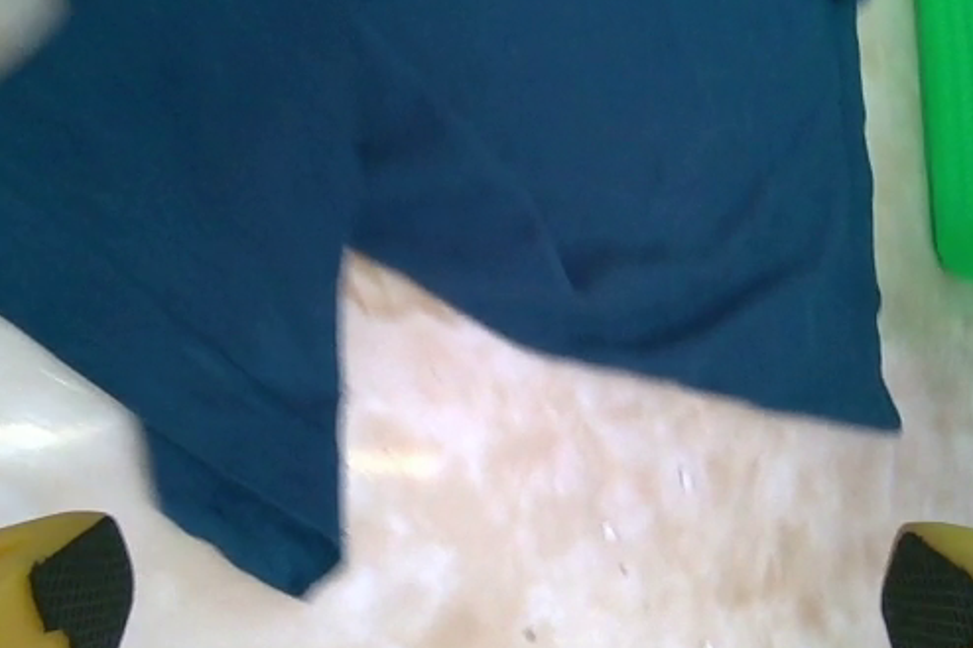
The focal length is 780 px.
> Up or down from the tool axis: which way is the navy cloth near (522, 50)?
Up.
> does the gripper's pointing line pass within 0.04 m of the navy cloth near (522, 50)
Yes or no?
Yes.
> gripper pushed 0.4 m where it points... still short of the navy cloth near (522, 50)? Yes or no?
No.
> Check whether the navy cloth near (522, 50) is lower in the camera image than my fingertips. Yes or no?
No.
